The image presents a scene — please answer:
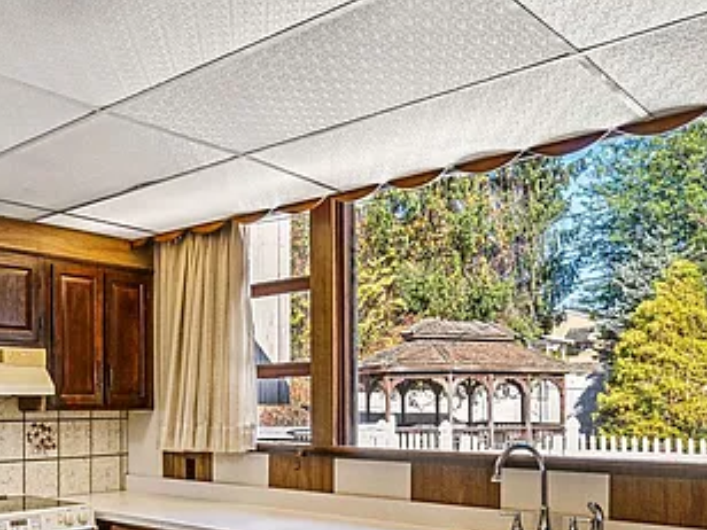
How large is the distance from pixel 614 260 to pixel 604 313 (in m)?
0.20

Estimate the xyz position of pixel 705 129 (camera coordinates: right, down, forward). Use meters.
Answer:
(1.16, -0.42, 3.14)

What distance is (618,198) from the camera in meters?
3.34

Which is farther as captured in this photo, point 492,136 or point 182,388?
point 182,388

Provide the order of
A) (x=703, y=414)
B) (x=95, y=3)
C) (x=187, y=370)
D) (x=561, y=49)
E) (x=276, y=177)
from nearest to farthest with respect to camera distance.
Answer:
(x=95, y=3)
(x=561, y=49)
(x=703, y=414)
(x=276, y=177)
(x=187, y=370)

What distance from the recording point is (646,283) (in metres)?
3.24

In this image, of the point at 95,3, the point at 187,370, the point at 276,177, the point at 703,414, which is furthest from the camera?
the point at 187,370

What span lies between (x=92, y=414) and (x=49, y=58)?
277cm

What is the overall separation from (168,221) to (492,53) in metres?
2.28

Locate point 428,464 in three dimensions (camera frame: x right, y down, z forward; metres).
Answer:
(0.31, 0.85, 3.55)

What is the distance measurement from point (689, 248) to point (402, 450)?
1.36 meters

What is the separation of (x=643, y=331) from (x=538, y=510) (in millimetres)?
756

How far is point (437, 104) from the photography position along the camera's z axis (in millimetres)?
2825

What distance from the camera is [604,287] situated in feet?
11.0

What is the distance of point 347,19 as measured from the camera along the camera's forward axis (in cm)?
221

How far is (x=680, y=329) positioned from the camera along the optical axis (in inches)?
124

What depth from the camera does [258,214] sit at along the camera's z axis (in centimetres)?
422

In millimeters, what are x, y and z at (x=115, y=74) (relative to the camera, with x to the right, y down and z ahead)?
(-674, -519, 2452)

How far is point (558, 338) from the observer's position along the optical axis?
343 cm

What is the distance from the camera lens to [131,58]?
236cm

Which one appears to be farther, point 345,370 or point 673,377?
point 345,370

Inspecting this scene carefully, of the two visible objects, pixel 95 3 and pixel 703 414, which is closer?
pixel 95 3

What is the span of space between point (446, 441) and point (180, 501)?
1571 mm
